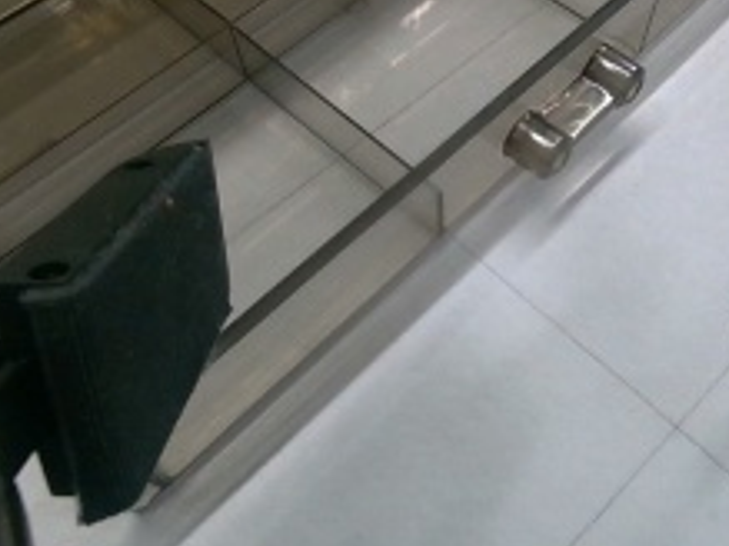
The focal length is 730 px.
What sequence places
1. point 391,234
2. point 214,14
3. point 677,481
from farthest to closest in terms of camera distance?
point 214,14 > point 391,234 > point 677,481

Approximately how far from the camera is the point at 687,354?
0.437 ft

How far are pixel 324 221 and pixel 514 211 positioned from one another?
1.62 inches

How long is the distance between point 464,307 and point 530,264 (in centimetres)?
1.7

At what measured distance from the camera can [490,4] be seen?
0.184 meters

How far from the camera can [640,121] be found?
16.0 centimetres

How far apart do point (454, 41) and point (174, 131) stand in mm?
72

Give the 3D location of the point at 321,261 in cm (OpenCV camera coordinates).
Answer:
(-0.7, -0.2, 12.0)

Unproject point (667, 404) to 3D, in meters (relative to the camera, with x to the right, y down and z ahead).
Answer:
(0.056, 0.024, 0.129)

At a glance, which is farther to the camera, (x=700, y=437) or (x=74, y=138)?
(x=74, y=138)

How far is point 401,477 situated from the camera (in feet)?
0.426

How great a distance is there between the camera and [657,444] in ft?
0.413

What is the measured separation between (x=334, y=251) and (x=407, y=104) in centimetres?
6.4

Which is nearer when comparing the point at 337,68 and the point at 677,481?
the point at 677,481

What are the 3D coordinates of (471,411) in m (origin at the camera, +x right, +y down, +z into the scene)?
(0.020, 0.026, 0.134)

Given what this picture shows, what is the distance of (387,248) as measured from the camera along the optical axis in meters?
0.153

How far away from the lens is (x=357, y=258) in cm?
15.3

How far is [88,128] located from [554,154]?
0.111 meters

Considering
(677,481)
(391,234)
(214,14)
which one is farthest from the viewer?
(214,14)

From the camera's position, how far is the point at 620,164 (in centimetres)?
15.5

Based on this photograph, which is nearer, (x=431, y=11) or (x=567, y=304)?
(x=567, y=304)

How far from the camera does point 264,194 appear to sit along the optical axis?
164 millimetres

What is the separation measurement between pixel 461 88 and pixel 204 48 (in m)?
0.065
